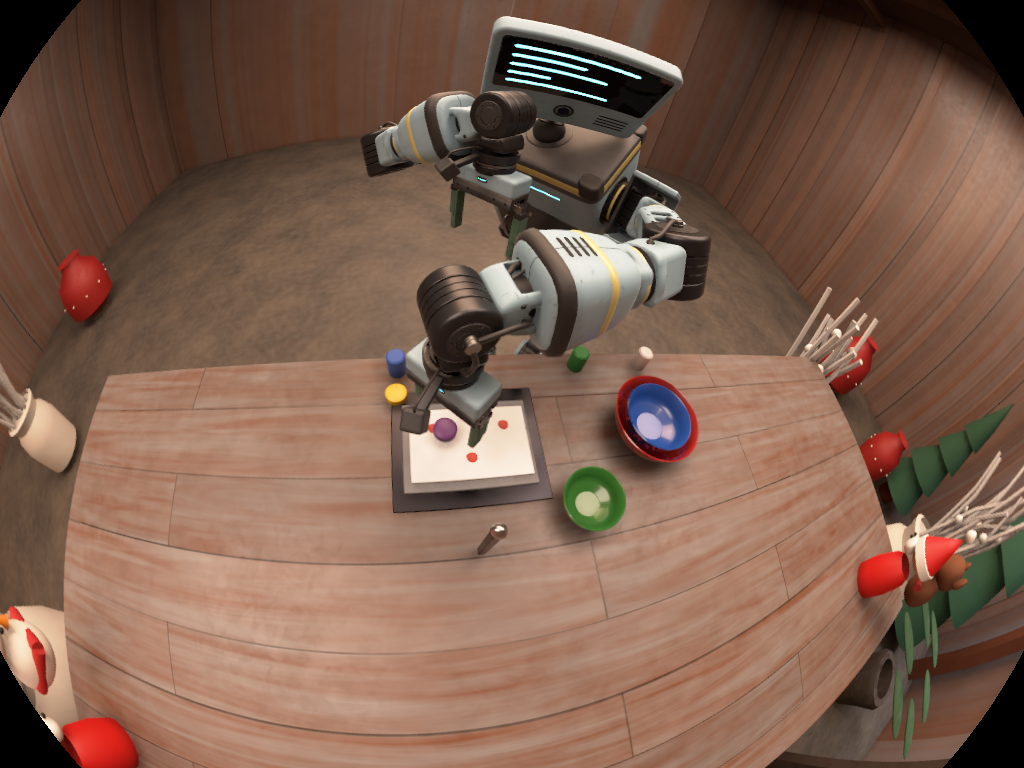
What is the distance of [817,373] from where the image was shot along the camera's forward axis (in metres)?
0.95

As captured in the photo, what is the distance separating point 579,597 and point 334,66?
493.2 cm

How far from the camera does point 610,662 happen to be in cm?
40.9

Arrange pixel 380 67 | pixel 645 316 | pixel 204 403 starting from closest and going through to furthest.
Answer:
pixel 204 403, pixel 645 316, pixel 380 67

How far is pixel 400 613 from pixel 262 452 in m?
0.36

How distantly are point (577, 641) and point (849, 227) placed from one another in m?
4.61

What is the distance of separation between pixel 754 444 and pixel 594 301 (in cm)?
69.6

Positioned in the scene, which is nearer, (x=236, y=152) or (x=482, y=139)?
(x=482, y=139)

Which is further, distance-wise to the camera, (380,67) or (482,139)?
(380,67)

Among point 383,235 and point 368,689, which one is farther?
point 383,235

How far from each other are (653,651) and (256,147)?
5.61 metres

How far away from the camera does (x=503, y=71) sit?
0.40 meters

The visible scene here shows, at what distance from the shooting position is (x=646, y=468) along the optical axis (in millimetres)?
618

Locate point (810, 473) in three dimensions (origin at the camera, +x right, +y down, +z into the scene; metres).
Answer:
(0.818, 0.245, 0.684)

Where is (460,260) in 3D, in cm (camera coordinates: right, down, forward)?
(-32.5, -78.0, 208.8)

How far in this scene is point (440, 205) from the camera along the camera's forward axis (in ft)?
8.08

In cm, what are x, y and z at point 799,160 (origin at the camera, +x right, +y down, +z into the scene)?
(361.5, -281.0, 264.9)

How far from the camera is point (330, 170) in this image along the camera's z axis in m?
2.67

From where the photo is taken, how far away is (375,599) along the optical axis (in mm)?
414

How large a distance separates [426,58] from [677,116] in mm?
3443

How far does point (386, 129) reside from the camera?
0.49m

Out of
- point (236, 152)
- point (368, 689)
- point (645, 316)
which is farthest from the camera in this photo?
point (236, 152)

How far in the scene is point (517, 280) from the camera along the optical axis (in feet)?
1.04
